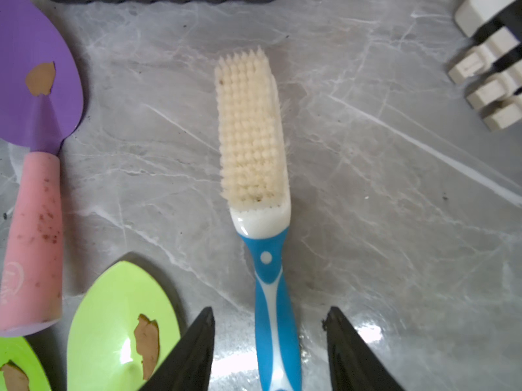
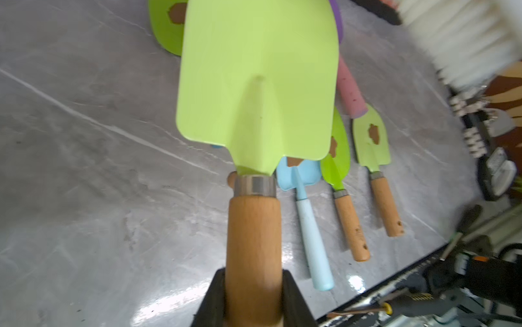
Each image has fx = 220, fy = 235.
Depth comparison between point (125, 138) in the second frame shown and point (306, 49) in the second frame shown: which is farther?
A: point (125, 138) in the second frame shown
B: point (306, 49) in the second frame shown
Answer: A
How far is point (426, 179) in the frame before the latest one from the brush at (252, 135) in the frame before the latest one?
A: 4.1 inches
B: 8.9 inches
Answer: A
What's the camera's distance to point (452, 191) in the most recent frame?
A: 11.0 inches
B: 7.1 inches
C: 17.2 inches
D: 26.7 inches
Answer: C
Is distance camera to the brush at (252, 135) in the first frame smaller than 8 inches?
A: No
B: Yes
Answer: B
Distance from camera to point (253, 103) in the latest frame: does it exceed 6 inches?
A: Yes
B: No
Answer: B
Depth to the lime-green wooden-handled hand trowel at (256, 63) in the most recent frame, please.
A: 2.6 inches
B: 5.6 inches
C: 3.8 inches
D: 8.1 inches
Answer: C
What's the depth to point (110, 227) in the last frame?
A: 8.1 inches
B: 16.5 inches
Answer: A
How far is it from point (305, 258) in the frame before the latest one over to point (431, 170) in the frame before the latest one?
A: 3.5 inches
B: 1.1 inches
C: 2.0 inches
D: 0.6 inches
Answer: A
